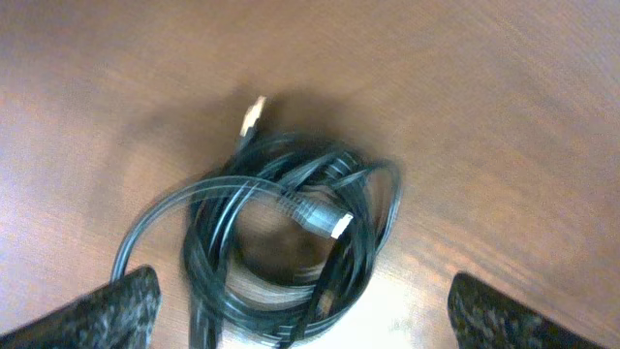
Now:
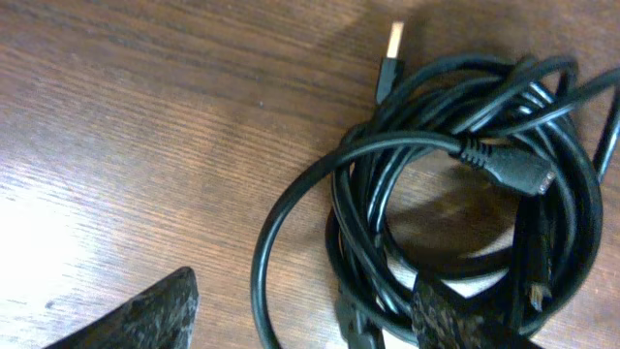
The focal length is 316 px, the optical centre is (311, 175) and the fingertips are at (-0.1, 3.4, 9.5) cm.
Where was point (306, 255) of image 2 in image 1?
[165, 260]
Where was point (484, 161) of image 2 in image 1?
[296, 206]
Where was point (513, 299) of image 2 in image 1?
[309, 306]
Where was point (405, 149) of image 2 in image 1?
[246, 191]
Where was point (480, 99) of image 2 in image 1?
[301, 164]
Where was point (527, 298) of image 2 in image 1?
[316, 306]
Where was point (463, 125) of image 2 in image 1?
[286, 180]
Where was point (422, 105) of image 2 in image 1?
[264, 161]
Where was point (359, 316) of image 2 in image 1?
[199, 311]
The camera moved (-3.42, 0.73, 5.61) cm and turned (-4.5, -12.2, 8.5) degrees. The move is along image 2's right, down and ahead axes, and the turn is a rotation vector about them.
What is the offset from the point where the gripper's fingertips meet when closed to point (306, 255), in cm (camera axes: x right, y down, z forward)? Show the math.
Match in image 1: (165, 260)
Lens distortion: small
With the camera's turn undone = (165, 260) rotated by (4.5, 12.2, -8.5) degrees = (253, 243)
Parallax in x = 253 − 306 = -53 px
Pixels from centre = 253 − 311 = -58 px
Depth = (focal length × move right − pixels from centre × move ahead) / parallax = (316 × (-3.42) − (-58) × 5.61) / (-53) = (-1080.72 − (-325.38)) / (-53) = -755.34 / (-53) = 14.3 cm
Right of the camera = (x − centre x) × depth / focal length = (306 − 311) × 14.3 / 316 = -0.2 cm
Down from the camera = (y − centre y) × depth / focal length = (255 − 175) × 14.3 / 316 = 3.6 cm
Offset = (right, down, depth) − fingertips = (-0.2, 3.6, 14.3) − (-0.1, 3.4, 9.5) = (-0.1, 0.2, 4.8) cm
Between the fingers? no
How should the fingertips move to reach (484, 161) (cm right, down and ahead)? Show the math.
Match in image 1: (296, 206)
Lens distortion: small
With the camera's turn undone = (296, 206) rotated by (4.5, 12.2, -8.5) degrees = (366, 178)
Parallax in x = 366 − 484 = -118 px
Pixels from centre = 366 − 311 = 55 px
Depth = (focal length × move right − pixels from centre × move ahead) / parallax = (316 × (-3.42) − 55 × 5.61) / (-118) = (-1080.72 − 308.55) / (-118) = -1389.27 / (-118) = 11.8 cm
Right of the camera = (x − centre x) × depth / focal length = (484 − 311) × 11.8 / 316 = 6.5 cm
Down from the camera = (y − centre y) × depth / focal length = (161 − 175) × 11.8 / 316 = -0.5 cm
Offset = (right, down, depth) − fingertips = (6.5, -0.5, 11.8) − (-0.1, 3.4, 9.5) = (6.6, -3.9, 2.3) cm
Between the fingers? no
